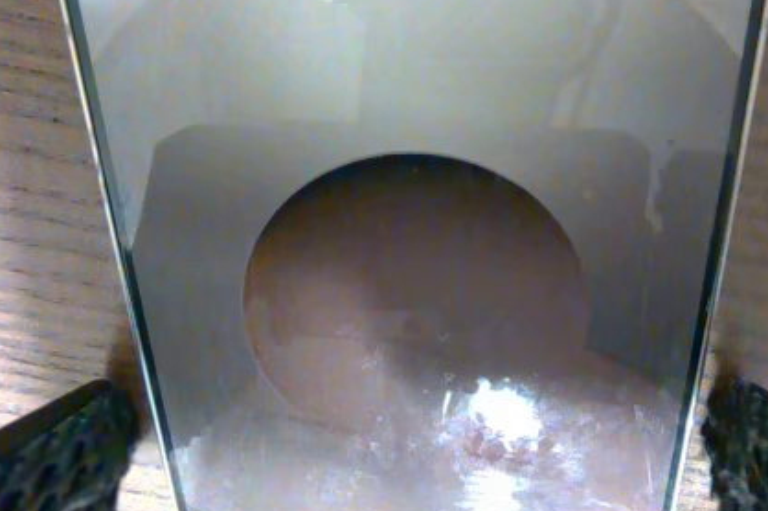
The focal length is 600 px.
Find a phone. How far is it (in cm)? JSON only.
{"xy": [417, 74], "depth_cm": 7.0}
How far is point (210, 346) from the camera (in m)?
0.085
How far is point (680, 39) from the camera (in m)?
0.069
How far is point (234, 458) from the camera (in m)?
0.092
